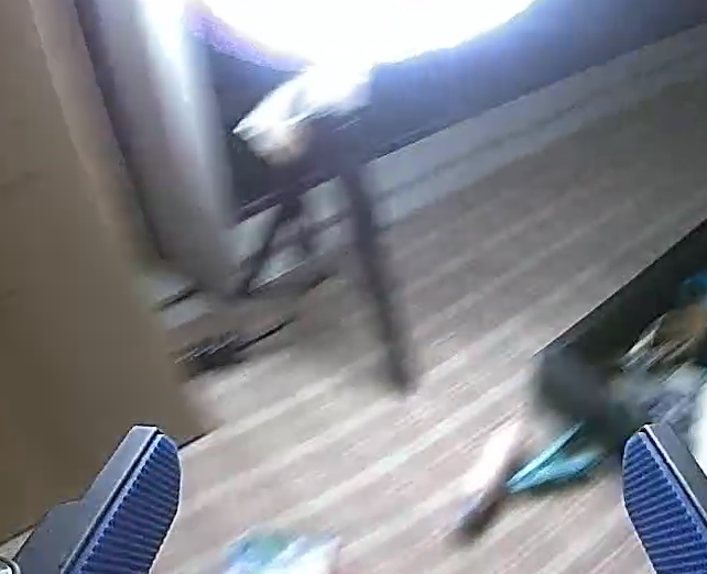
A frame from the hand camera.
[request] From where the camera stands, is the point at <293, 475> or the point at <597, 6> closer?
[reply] the point at <293, 475>
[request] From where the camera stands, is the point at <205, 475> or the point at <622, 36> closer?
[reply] the point at <205, 475>
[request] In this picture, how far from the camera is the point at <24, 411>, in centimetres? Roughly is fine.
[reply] around 35cm
